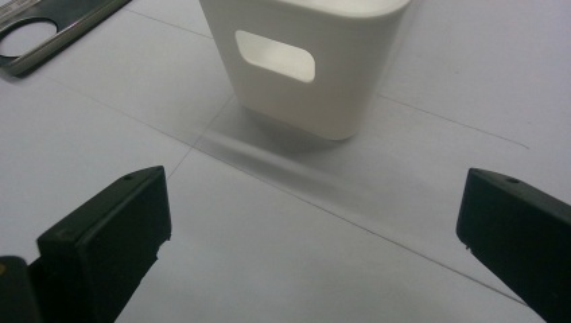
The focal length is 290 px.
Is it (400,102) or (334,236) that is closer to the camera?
(334,236)

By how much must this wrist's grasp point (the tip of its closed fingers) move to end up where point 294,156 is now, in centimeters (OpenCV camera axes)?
(-0.3, -0.9, 7.4)

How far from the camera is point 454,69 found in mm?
215

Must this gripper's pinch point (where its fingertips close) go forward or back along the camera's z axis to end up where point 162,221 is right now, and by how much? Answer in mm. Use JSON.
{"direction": "back", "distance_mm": 24}

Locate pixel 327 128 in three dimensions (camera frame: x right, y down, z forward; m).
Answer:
(0.025, -0.019, 0.172)

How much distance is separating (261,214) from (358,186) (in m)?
0.060

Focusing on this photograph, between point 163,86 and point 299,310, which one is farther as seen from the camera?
point 163,86

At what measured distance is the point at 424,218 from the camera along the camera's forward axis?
0.536ft

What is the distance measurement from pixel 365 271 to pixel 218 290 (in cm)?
7.7

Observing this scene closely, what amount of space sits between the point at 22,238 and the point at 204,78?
5.94 inches

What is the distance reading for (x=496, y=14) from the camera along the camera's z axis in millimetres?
241

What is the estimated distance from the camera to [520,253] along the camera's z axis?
0.236 feet

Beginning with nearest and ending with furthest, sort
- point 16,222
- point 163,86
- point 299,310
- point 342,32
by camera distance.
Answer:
point 342,32 < point 299,310 < point 16,222 < point 163,86

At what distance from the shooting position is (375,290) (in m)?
0.147

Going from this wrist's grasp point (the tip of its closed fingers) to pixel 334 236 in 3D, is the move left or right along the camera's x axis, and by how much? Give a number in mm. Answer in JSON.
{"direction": "right", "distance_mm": 19}

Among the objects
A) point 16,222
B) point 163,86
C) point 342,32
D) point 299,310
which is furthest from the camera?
point 163,86

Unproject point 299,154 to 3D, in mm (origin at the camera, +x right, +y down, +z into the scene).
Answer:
(9, -4, 186)

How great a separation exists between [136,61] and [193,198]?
0.441 feet

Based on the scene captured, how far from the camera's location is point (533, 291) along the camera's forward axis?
6.9cm

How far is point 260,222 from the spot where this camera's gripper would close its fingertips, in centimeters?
6.5

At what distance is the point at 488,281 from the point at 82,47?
33.0 centimetres

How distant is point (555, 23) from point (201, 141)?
0.952ft

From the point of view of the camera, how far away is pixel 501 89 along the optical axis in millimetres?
204

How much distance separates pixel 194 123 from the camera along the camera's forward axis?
202 millimetres

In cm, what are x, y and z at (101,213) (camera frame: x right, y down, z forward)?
(-4.1, 1.2, 6.5)

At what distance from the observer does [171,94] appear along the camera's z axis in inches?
8.48
